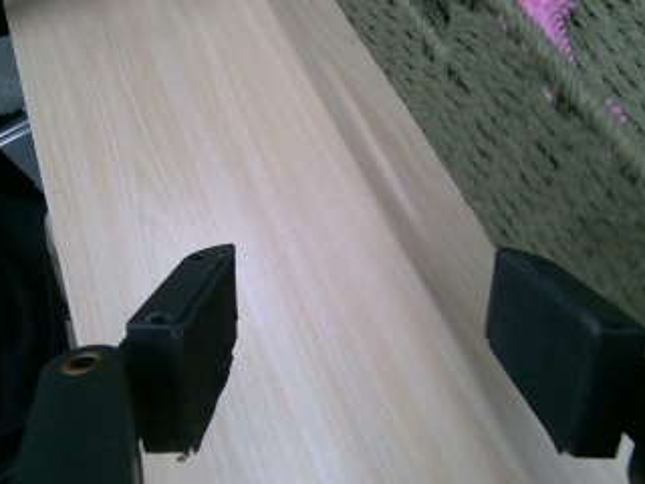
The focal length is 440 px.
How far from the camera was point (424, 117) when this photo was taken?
246 millimetres

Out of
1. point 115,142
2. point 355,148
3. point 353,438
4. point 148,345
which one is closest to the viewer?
point 148,345

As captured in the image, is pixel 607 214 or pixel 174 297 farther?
pixel 607 214

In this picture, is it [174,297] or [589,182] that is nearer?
[174,297]

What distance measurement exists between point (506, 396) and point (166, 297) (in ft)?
0.602

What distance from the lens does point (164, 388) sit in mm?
70

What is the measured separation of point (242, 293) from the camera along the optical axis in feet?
0.818

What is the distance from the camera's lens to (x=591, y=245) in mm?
143

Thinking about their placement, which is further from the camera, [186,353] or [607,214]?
[607,214]

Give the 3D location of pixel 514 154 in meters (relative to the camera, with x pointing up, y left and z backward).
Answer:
(0.033, -0.074, -0.167)

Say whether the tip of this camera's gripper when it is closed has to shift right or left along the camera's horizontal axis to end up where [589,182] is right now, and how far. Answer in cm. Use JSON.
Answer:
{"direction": "right", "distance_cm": 7.2}

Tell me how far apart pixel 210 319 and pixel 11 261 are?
0.370m

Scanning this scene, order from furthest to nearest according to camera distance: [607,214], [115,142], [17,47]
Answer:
[17,47] → [115,142] → [607,214]

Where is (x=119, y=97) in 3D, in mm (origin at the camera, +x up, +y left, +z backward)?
(106, 148, -318)

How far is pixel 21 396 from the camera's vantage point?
0.951 feet

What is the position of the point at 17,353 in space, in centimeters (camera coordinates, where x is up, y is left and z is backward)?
(-7.8, 21.3, -30.1)

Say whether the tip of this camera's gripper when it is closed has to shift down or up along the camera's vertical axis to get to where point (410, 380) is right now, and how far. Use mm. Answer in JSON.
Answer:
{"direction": "down", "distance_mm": 60}

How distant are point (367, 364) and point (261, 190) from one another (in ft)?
0.396

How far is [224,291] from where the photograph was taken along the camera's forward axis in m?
0.091

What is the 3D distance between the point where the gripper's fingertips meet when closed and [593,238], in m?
0.086

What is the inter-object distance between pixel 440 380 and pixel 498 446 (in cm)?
3.8

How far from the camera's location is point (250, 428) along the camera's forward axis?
22.4 cm

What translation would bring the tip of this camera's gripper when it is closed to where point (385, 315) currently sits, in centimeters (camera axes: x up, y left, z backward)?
(-3.0, -2.5, -11.7)

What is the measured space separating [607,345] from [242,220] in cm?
22.0

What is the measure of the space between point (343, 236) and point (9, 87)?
1.587m

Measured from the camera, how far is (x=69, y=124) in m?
0.320

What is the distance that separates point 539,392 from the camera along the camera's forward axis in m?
0.083
